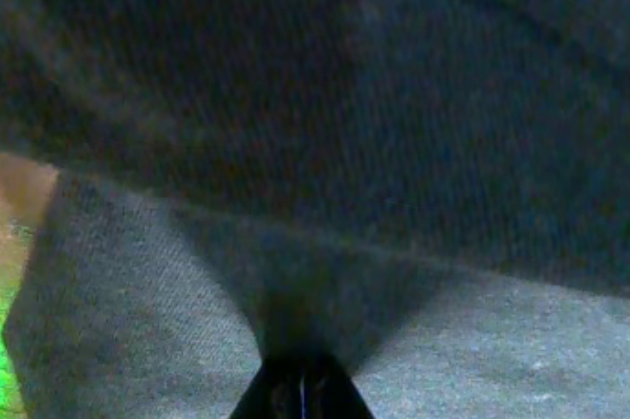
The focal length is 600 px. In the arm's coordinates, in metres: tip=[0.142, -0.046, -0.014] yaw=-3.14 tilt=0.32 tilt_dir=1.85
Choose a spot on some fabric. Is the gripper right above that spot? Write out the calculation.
Fabric: pixel (444, 94)
Going straight down, the gripper lands at: (298, 377)
Gap right in the image ≈ 0.016 m
Gap up in the image ≈ 0.053 m
Image right, in the arm's axes = (cos(yaw), sin(yaw)) = (cos(-3.14), sin(-3.14)) = (-1.000, -0.002)
Image up, in the arm's axes = (-sin(yaw), cos(yaw)) = (0.002, -1.000)
Move = gap right * image right + gap up * image up = 0.016 * (-1.000, -0.002) + 0.053 * (0.002, -1.000) = (-0.016, -0.053) m
Goal = tip + move = (0.142, -0.046) + (-0.016, -0.053) = (0.126, -0.099) m
Length of the move = sqrt((-0.016)^2 + (-0.053)^2) = 0.055 m
Lined up (within 0.02 m)? 0.055 >= 0.02, so no
